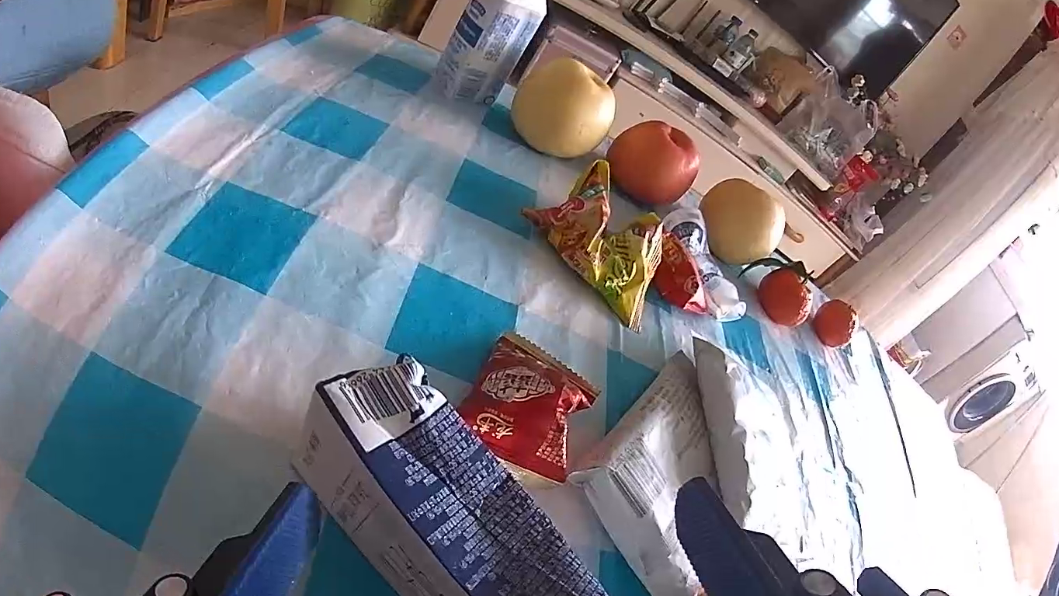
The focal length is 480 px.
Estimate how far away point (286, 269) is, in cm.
19.3
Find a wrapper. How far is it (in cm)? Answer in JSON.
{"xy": [521, 401], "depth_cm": 18.0}
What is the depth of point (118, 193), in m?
0.17
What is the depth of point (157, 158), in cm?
18.6
